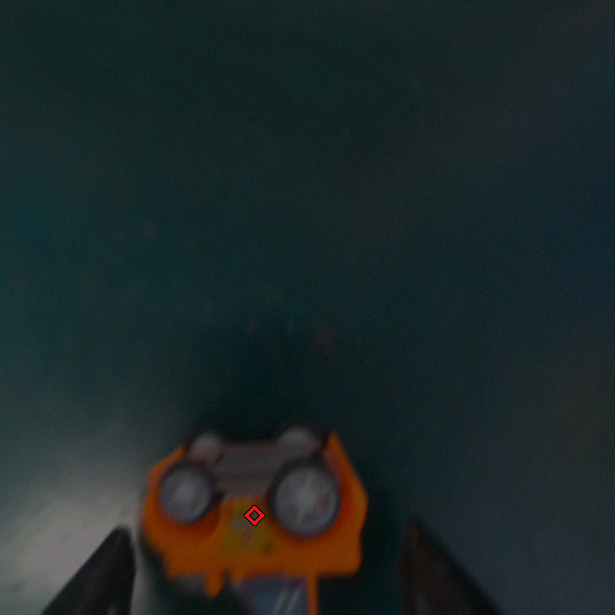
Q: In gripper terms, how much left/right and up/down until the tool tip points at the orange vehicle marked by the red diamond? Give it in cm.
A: 0.1 right, 2.1 up
